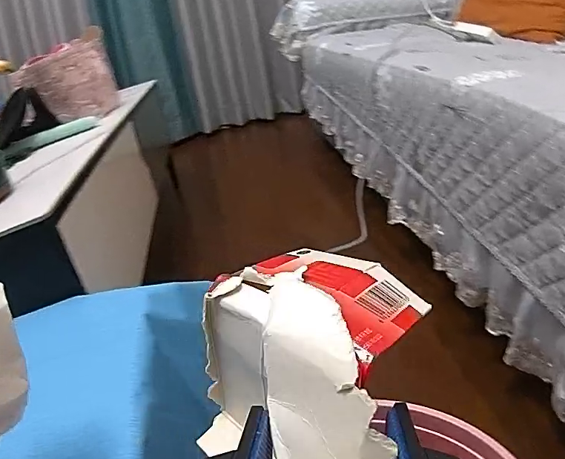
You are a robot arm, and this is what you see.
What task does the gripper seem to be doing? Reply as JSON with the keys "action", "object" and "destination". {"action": "put", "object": "torn carton", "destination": "pink bin"}
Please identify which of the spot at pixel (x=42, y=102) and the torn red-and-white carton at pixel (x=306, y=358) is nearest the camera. The torn red-and-white carton at pixel (x=306, y=358).
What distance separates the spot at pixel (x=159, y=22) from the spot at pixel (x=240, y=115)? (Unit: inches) 25.1 inches.
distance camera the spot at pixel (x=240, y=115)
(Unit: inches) 89.2 inches.
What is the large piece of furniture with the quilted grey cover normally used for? Sleeping or resting
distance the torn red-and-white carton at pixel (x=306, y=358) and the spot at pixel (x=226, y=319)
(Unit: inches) 1.3 inches.
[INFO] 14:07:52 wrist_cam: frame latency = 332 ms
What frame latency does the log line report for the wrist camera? 332 ms
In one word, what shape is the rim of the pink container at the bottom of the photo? Round
